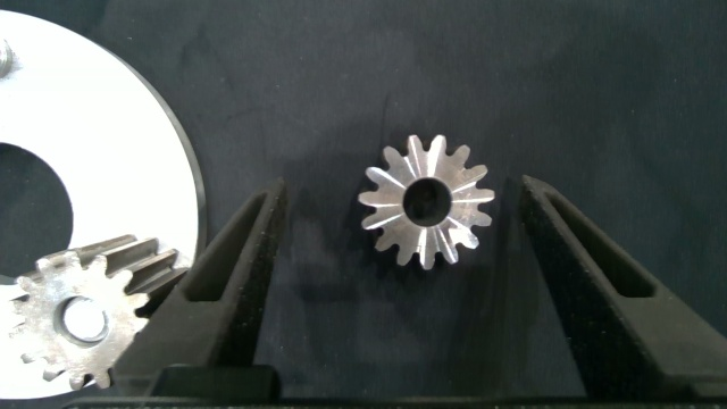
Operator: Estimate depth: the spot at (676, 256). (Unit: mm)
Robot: 141mm
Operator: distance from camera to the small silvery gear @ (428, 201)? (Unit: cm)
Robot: 12.0cm
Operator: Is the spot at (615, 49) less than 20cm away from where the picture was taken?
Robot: Yes
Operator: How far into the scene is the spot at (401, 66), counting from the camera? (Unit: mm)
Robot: 133mm
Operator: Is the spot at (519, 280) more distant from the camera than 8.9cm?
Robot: Yes
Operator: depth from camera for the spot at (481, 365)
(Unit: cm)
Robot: 14.5cm
